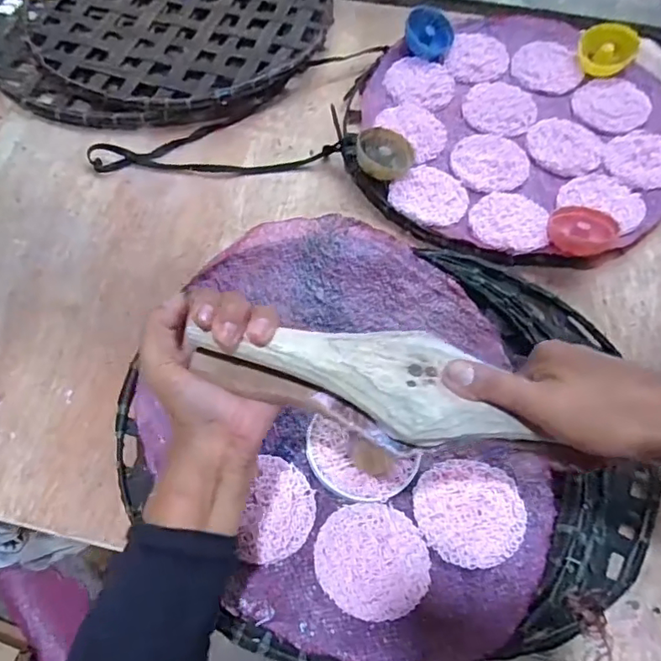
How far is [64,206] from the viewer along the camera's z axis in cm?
55.0

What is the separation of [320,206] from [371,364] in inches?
12.29

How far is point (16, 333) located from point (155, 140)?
267mm

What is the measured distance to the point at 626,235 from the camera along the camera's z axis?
0.580 m

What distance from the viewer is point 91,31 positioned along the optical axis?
2.169ft

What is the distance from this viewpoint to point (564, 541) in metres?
0.415

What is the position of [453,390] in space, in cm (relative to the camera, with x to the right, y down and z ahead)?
(6.7, 3.5, 31.8)

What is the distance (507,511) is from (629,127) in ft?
1.518

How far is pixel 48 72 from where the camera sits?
61.5 cm

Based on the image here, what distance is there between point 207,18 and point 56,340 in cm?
44.4

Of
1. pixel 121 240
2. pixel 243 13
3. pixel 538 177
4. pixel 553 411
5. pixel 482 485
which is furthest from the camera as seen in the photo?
pixel 243 13

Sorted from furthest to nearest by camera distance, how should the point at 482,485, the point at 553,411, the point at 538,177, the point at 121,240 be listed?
the point at 538,177 → the point at 121,240 → the point at 482,485 → the point at 553,411

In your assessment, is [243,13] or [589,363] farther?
[243,13]

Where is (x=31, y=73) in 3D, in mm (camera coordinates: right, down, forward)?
(-341, -290, 616)

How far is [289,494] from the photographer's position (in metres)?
0.405

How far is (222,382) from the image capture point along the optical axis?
0.335 m

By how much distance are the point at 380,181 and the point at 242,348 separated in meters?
0.331

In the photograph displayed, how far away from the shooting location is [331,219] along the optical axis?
524mm

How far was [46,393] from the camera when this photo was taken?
0.454 meters

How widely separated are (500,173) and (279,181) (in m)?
0.230

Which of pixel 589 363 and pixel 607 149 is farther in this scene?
pixel 607 149

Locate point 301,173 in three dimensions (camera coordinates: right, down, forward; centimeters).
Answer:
(-3.5, -16.6, 61.1)
